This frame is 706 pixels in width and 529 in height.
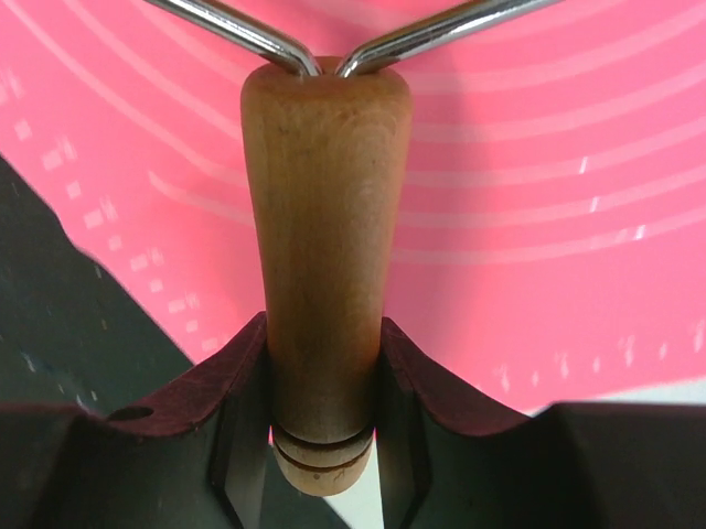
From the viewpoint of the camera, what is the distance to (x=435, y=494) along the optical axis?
6.4 centimetres

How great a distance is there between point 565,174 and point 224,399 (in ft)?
0.310

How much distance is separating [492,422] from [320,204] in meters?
0.047

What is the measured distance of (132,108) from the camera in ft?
0.382

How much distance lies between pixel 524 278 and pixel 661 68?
6.0 centimetres

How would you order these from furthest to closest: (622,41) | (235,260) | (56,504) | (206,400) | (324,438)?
(235,260)
(324,438)
(622,41)
(206,400)
(56,504)

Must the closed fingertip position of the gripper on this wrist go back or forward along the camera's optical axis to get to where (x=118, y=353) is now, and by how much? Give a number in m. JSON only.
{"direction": "forward", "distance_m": 0.025}

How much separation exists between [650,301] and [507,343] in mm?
42

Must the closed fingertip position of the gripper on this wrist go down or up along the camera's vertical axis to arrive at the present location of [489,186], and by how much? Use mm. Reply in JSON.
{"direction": "up", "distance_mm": 38}

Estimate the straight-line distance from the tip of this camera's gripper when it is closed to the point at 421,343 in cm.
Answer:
3.4

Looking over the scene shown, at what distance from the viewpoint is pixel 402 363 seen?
0.330 feet

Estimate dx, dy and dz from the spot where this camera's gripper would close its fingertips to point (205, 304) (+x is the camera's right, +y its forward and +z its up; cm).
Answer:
(-3.9, 0.6, 0.5)

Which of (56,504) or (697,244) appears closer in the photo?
(56,504)

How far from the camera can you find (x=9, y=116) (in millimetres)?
120

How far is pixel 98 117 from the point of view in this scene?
119 mm

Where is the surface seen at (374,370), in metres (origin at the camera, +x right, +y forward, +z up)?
(0.005, 0.121, -0.027)

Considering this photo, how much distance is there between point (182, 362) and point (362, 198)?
0.384 feet

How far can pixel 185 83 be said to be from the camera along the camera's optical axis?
112 mm

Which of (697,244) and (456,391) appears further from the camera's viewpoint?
(697,244)

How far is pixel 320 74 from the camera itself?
8.6 centimetres

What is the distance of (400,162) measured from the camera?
91 mm

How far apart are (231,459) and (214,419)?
0.54 inches

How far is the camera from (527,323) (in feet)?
0.491

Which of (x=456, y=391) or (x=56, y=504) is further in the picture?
(x=456, y=391)

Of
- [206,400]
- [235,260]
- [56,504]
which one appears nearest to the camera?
[56,504]

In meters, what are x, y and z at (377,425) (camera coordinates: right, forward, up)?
(0.006, 0.126, -0.043)

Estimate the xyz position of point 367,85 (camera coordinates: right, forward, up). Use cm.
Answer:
(0.3, 8.3, 3.1)
